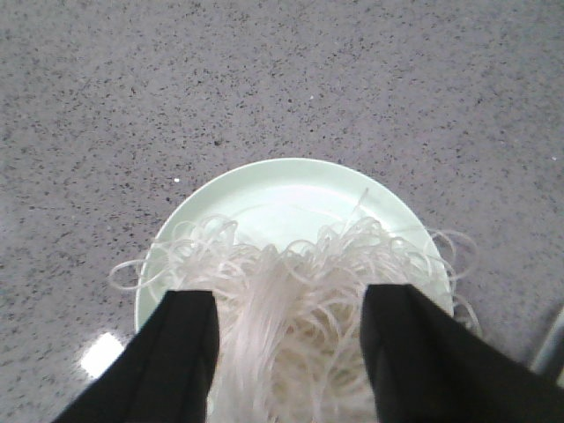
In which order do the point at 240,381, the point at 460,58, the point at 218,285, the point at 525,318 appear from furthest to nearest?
the point at 460,58
the point at 525,318
the point at 218,285
the point at 240,381

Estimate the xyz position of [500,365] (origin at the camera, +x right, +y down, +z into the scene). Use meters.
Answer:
(0.041, 0.031, 0.082)

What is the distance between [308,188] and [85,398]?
0.218 m

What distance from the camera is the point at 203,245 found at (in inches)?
10.58

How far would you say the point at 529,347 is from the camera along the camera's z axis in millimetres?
259

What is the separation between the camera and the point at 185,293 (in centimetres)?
12.4

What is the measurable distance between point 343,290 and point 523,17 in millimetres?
301

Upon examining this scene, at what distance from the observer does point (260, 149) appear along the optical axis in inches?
12.46

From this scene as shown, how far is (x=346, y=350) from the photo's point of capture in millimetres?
197

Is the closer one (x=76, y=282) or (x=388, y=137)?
(x=76, y=282)

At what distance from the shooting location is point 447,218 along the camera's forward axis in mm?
291

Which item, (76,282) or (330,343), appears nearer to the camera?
(330,343)

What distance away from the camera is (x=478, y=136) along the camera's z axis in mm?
317

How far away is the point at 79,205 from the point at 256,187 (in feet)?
0.406

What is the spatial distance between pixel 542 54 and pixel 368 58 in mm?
137

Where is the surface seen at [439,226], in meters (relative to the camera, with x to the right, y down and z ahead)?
(0.106, 0.017, 0.289)

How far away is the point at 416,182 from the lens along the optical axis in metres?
0.302

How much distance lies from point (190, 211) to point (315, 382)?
0.446ft

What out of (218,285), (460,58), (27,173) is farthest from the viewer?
(460,58)

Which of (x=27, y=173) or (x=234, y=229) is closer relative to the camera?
(x=234, y=229)

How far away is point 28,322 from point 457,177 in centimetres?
29.5

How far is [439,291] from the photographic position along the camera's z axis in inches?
10.08

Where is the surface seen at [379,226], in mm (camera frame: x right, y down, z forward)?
(65, 17, 283)
